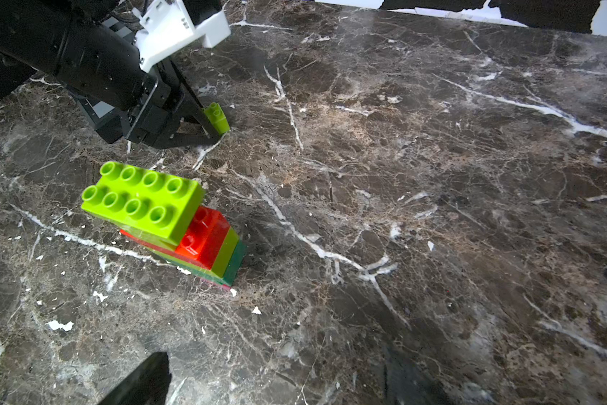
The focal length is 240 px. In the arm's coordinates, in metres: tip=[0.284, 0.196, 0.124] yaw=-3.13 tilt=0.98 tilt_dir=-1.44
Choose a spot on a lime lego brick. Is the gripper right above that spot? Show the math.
Lime lego brick: pixel (150, 202)
Where the gripper would land: (297, 365)
Gap right in the picture ≈ -0.065 m
Gap up in the picture ≈ 0.067 m
Picture right, in the arm's axes = (cos(yaw), sin(yaw)) = (cos(-3.13), sin(-3.13)) = (-1.000, -0.012)
Picture up, in the arm's axes = (-sin(yaw), cos(yaw)) = (0.012, -1.000)
Move = gap right · picture right + gap up · picture up = -0.065 · (-1.000, -0.012) + 0.067 · (0.012, -1.000) = (0.066, -0.066) m
New position = tip + move = (0.284, 0.196) + (0.066, -0.066) = (0.350, 0.130) m
Distance to move = √(0.066² + (-0.066)²) = 0.093 m
Lined up (within 0.02 m)? 0.093 ≥ 0.02, so no
